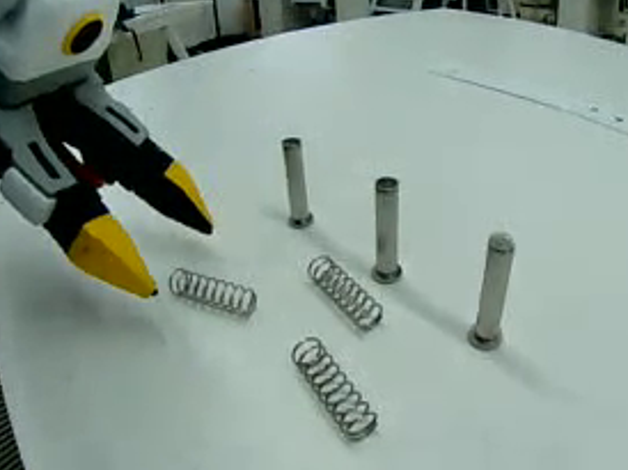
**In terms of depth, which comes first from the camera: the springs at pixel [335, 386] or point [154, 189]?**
springs at pixel [335, 386]

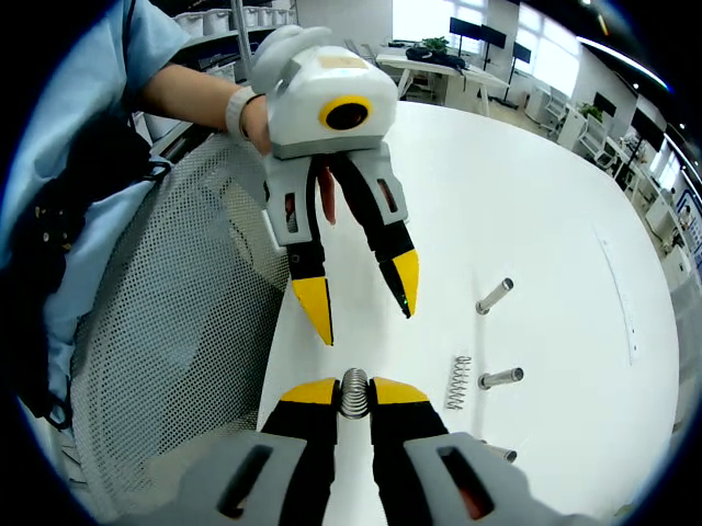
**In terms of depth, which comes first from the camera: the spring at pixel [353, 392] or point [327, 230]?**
spring at pixel [353, 392]

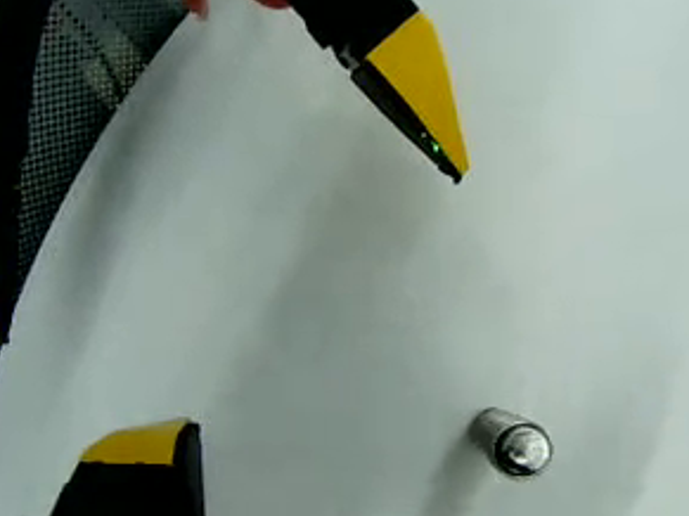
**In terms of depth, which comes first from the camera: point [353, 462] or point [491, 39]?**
point [353, 462]

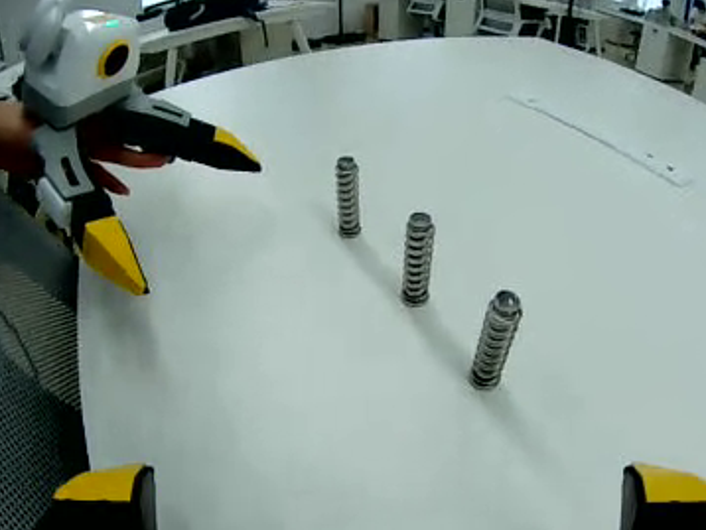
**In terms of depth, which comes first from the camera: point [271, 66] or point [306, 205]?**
point [306, 205]

